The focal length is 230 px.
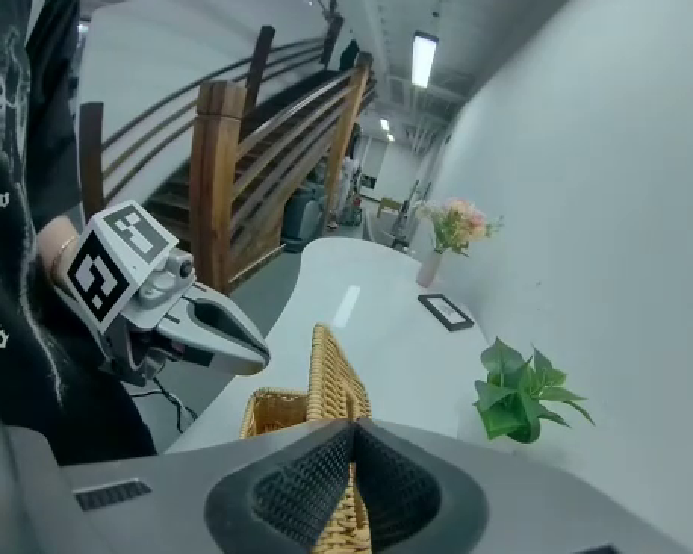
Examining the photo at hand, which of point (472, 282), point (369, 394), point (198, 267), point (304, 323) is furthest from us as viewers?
point (198, 267)

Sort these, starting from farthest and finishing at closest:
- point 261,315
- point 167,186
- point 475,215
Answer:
point 167,186 → point 261,315 → point 475,215

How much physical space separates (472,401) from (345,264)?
55.8cm

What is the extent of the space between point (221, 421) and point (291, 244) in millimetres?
2462

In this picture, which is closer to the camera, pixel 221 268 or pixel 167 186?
pixel 221 268

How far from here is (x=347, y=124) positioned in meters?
2.799

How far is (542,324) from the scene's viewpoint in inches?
15.74

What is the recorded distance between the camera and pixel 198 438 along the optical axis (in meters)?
0.220

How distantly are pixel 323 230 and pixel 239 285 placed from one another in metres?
1.687

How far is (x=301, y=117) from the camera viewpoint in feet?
6.069

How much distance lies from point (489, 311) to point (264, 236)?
6.204ft

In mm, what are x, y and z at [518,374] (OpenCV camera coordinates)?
(243, 132, 256)

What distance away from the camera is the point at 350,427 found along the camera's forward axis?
0.094 meters

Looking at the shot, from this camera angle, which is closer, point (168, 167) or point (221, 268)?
point (221, 268)

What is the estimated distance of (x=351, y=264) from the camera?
2.598ft

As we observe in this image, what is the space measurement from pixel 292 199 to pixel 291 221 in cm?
24.7

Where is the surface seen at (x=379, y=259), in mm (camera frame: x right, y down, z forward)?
(128, -69, 895)

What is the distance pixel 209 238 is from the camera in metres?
1.143

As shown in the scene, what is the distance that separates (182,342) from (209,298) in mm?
68

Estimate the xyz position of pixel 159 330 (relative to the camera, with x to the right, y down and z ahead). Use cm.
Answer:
(-15.0, 3.9, 15.1)

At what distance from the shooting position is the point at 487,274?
0.721 metres

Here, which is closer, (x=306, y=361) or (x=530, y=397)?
(x=530, y=397)

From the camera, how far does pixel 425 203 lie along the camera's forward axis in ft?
2.435
